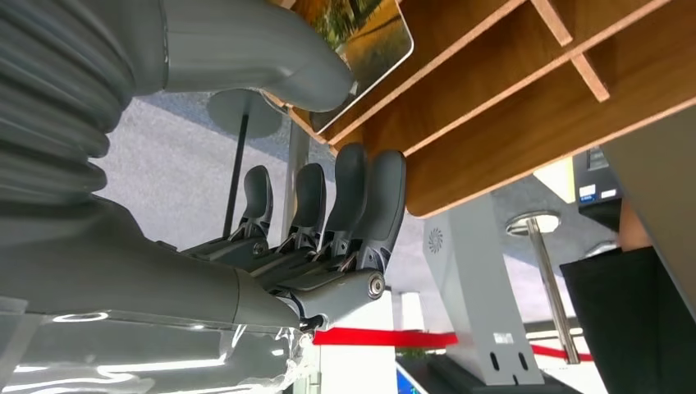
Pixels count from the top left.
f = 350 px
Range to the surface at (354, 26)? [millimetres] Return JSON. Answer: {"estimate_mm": 124}
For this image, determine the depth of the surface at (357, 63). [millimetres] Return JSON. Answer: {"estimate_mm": 127}
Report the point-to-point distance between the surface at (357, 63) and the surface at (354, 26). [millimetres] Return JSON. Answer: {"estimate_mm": 12}
